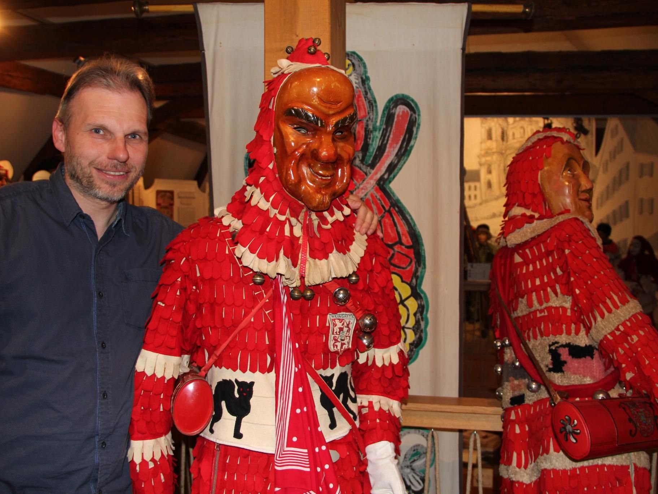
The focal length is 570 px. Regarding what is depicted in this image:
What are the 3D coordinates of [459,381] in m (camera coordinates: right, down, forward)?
(0.58, 0.60, 2.51)

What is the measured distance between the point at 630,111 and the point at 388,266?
4988 mm

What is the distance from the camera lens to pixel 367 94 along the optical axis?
251cm

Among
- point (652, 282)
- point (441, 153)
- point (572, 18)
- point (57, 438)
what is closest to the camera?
point (57, 438)

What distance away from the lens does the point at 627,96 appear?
571 cm

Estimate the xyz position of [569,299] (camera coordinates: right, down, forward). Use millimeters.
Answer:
(852, 187, 1980)

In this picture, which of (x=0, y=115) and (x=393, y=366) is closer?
(x=393, y=366)

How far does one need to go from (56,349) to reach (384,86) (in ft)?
5.60

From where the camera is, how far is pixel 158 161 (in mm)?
7373

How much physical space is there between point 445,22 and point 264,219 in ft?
4.77

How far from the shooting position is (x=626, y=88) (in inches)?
199

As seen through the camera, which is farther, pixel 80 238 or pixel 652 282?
pixel 652 282

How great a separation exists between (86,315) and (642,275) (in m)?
5.87

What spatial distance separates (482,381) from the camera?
5.70 m

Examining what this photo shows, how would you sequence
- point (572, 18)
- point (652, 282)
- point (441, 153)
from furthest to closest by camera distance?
point (652, 282), point (572, 18), point (441, 153)

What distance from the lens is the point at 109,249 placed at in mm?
1600

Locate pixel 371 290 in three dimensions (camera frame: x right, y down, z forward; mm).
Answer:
(120, 125, 1610)

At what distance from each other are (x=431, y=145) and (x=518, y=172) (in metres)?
0.43

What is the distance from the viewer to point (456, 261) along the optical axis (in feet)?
8.12

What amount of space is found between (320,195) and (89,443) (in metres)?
0.86

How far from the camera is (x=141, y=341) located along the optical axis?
1576mm

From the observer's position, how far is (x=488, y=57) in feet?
17.1

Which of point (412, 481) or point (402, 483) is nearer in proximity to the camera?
point (402, 483)
